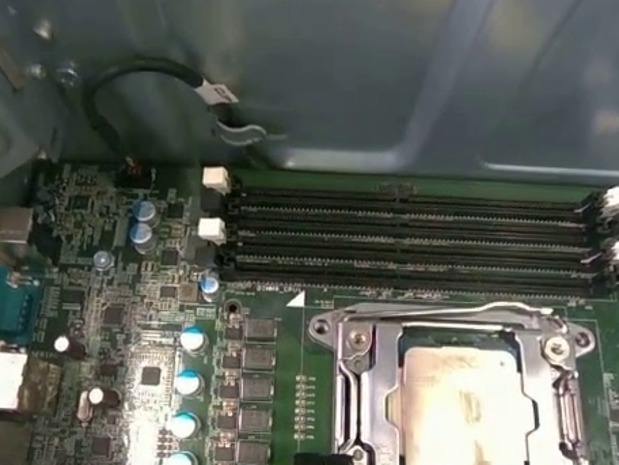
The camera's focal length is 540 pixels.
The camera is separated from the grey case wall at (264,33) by 6.1 inches.
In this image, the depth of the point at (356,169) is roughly 8.6 inches.
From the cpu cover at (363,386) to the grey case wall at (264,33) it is 4.5 inches.
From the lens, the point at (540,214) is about 8.3 inches away.
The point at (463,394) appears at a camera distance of 7.0 inches.
